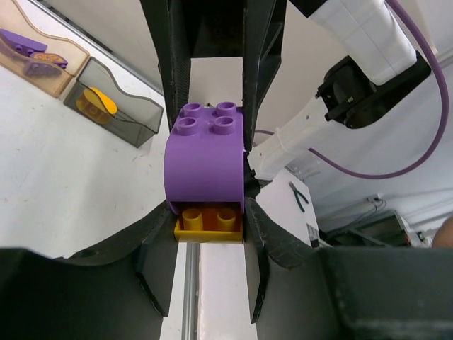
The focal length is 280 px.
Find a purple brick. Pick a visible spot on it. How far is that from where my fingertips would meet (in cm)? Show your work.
Where the fingertips would meet: at (211, 204), depth ≈ 14.9 cm
Purple brick: at (203, 161), depth ≈ 10.8 cm
Ahead = object depth − fingertip depth = 10.8 − 14.9 = -4.1 cm
Right of the fingertips ≈ -0.2 cm
Down from the fingertips ≈ -2.1 cm
Distance = √(ahead² + right² + down²) = √((-4.1)² + (-0.2)² + (-2.1)²) = 4.6 cm
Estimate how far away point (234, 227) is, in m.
0.125
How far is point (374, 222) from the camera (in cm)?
285.4
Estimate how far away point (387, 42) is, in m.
0.313
